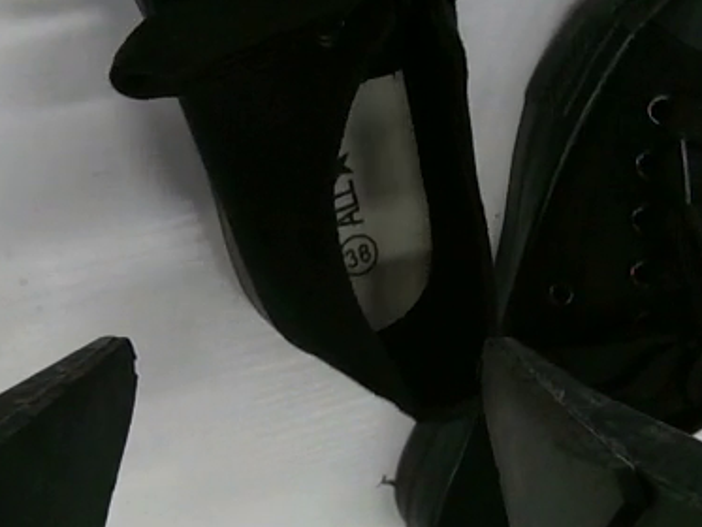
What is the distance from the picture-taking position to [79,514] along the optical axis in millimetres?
118

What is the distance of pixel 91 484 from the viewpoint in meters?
0.12

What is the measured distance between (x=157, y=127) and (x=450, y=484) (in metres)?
0.15

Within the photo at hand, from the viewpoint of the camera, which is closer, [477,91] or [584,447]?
[584,447]

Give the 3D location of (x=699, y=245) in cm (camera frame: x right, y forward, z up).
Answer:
(10.7, 22.7, 0.5)

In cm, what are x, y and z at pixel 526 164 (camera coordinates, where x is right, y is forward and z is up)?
(5.9, 25.1, 3.3)

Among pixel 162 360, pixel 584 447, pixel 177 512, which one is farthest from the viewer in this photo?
pixel 177 512

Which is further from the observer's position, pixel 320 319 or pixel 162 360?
pixel 162 360

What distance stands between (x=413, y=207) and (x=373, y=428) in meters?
0.08

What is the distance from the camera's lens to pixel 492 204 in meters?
0.26

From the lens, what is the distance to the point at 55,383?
11.4 centimetres

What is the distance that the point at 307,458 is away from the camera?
0.872 feet

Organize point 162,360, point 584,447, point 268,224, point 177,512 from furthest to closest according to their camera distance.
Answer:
point 177,512 > point 162,360 > point 268,224 > point 584,447

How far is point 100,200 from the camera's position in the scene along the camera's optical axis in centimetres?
20.7

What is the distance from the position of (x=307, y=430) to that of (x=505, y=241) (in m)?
0.10

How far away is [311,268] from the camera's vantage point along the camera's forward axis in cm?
18.3

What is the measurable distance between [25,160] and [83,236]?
0.085 feet

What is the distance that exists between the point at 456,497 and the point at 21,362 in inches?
5.92

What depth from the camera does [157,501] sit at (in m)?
0.25

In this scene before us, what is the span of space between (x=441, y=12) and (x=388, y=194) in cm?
7.5

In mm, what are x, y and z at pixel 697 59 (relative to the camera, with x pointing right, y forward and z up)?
(103, 221, 61)

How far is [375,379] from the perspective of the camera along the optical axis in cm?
19.3

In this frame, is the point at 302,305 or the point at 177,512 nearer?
the point at 302,305
